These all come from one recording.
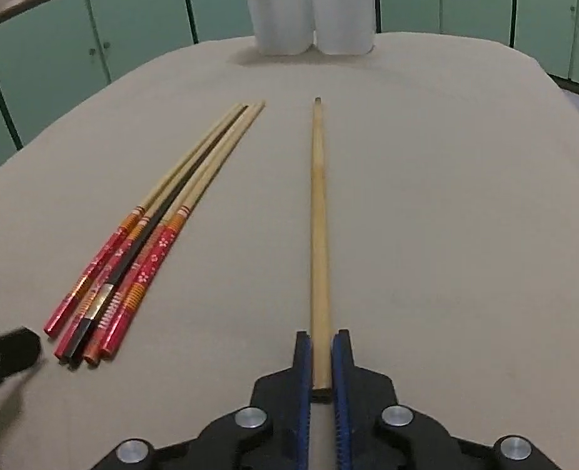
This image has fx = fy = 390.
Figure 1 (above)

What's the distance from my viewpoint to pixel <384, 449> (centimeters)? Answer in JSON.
{"value_cm": 6.8}
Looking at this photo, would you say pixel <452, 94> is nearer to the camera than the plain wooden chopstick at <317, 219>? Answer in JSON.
{"value": false}
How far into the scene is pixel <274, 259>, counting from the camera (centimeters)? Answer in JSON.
{"value_cm": 16.8}
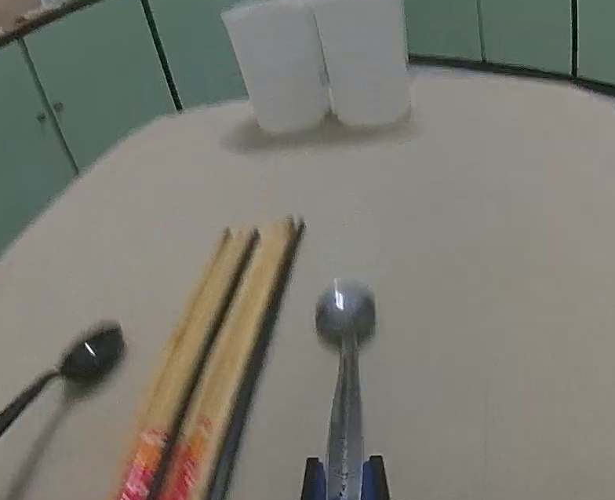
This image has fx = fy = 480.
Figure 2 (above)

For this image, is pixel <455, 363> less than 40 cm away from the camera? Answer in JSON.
{"value": true}
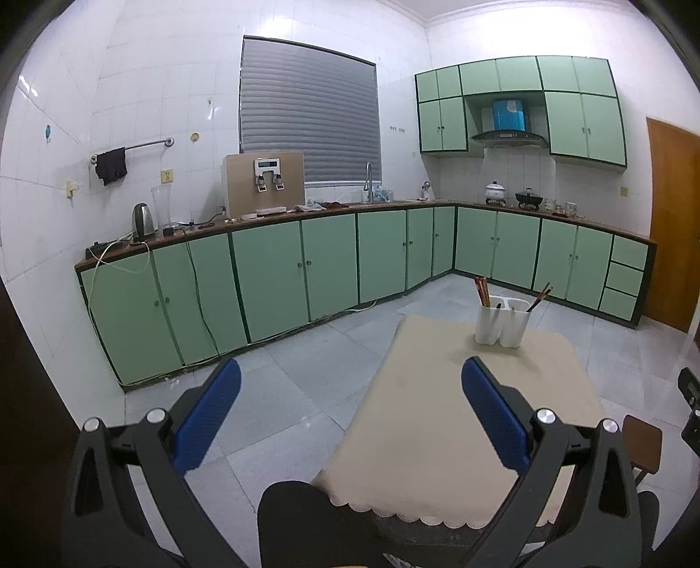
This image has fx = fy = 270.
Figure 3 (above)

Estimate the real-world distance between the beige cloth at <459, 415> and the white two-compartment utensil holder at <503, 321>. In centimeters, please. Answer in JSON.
{"value_cm": 31.3}
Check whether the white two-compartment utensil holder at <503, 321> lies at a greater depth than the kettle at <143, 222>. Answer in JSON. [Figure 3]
{"value": false}
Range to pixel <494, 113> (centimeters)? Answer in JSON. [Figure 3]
{"value_cm": 211.0}
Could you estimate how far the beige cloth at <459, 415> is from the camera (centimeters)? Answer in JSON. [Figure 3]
{"value_cm": 46.3}
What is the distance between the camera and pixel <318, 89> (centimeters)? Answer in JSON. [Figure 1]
{"value_cm": 32.5}
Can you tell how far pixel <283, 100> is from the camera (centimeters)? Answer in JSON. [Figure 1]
{"value_cm": 31.2}
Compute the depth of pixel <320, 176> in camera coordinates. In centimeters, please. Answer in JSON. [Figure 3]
{"value_cm": 215.6}
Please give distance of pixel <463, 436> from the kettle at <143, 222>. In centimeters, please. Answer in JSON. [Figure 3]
{"value_cm": 176.0}
